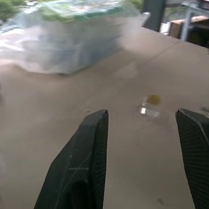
What depth does the camera see the spot at pixel (105, 10) at? 437 mm
Which is more close to camera, the spot at pixel (100, 191) or the spot at pixel (74, 55)? the spot at pixel (100, 191)
Depth reading at the spot at pixel (145, 105)? 360 mm
Camera-to-spot at pixel (199, 116) range? 85 mm
Please determine how far apart the spot at pixel (105, 10) and the spot at pixel (199, 116) are. 407 mm
What's the spatial distance between the spot at pixel (74, 55) and the spot at pixel (29, 84)? 99 mm
Tell me how far into the scene the spot at pixel (69, 168) sits, measured from the camera. 64 mm
How far off is the spot at pixel (29, 84) from whoever took this picture? 397 mm
